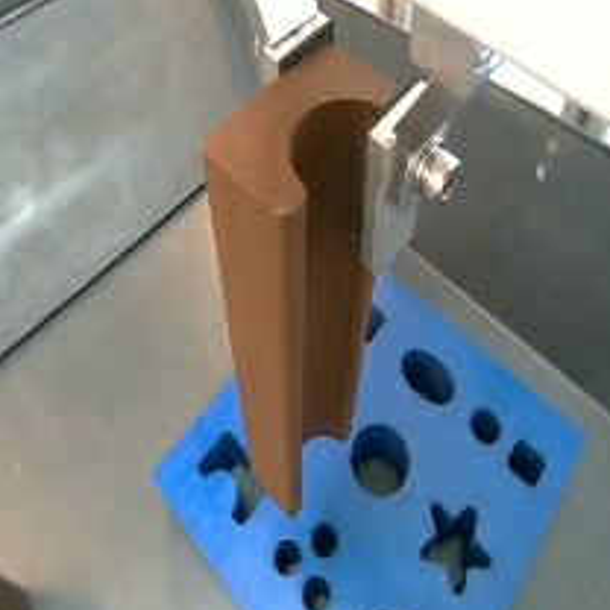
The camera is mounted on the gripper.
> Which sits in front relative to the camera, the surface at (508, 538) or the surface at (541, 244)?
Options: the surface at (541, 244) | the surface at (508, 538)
the surface at (508, 538)
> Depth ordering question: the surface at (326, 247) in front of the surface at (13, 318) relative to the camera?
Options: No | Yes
Yes
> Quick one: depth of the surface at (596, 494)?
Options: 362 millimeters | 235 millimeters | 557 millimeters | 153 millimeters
362 millimeters
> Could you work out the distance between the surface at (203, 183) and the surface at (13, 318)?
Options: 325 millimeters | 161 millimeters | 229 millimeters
229 millimeters
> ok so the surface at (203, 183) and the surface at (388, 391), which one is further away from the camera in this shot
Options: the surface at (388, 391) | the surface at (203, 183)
the surface at (203, 183)
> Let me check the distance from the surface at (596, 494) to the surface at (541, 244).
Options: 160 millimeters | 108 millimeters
160 millimeters
